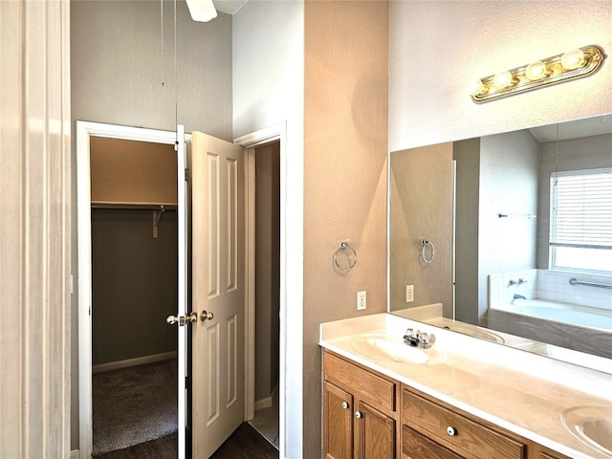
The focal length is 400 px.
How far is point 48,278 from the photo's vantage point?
318 millimetres

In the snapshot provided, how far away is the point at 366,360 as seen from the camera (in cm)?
200

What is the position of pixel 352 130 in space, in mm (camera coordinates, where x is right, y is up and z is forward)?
(277, 591, 2408)

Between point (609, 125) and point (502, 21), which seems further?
point (502, 21)

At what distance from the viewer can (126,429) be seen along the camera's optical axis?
116 inches

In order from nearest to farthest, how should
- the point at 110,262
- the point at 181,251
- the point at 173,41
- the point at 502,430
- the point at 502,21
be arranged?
1. the point at 502,430
2. the point at 502,21
3. the point at 181,251
4. the point at 173,41
5. the point at 110,262

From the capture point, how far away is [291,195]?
2350 millimetres

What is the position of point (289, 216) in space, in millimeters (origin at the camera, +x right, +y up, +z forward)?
(-98, 76, 2367)

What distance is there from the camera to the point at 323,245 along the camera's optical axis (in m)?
2.31

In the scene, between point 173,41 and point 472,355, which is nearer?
point 472,355

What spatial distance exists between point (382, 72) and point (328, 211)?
976 mm

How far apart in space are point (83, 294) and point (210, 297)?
30.3 inches

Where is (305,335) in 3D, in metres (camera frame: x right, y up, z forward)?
(0.00, -0.59, 2.26)

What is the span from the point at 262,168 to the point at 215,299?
3.74 ft

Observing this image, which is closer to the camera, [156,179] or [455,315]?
[455,315]

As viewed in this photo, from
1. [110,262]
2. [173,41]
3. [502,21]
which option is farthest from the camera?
[110,262]

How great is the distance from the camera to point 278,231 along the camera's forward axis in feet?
11.2

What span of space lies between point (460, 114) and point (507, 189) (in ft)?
1.57

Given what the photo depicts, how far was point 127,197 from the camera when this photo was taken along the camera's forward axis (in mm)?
3969

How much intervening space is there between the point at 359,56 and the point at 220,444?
2.65m

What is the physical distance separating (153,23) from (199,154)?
1048mm

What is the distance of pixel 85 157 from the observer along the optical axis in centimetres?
250

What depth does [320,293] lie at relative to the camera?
90.9 inches
